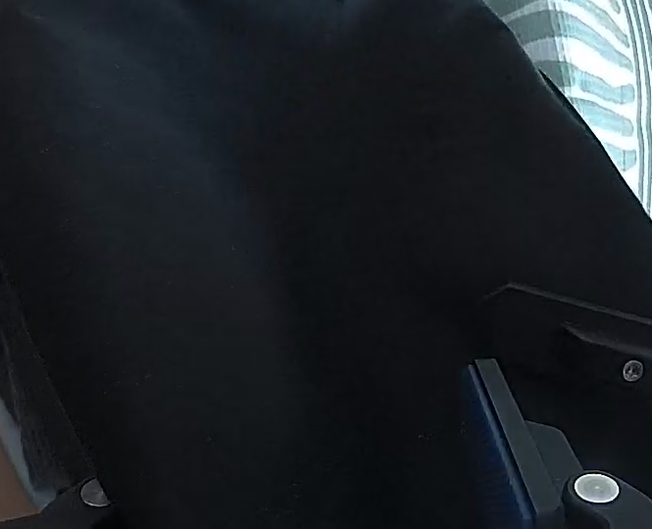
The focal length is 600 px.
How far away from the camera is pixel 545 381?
128 mm

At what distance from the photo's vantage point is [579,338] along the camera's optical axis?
0.407 ft

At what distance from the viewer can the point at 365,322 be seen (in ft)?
0.418

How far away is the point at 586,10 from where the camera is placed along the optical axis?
1.729 feet

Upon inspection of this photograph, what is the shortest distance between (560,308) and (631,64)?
702 mm

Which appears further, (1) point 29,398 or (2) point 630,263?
(1) point 29,398

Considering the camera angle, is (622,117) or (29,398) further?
(622,117)

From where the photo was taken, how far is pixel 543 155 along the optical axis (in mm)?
150

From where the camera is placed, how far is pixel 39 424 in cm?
22.2

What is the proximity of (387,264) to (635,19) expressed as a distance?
805 millimetres

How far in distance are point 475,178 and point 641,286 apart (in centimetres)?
5.2

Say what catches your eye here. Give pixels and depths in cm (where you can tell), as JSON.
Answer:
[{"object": "green-and-white striped pillow", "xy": [582, 10], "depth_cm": 52.3}, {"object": "black fabric pants", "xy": [269, 176]}]

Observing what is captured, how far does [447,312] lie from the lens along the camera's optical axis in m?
0.135

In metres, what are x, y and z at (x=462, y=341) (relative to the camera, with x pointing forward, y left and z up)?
(0.133, -0.031, -0.018)

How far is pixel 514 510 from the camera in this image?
0.075m

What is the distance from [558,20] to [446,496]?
0.509 meters

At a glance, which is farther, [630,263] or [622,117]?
[622,117]

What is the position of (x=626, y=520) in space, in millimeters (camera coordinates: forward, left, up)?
(66, -38, -34)
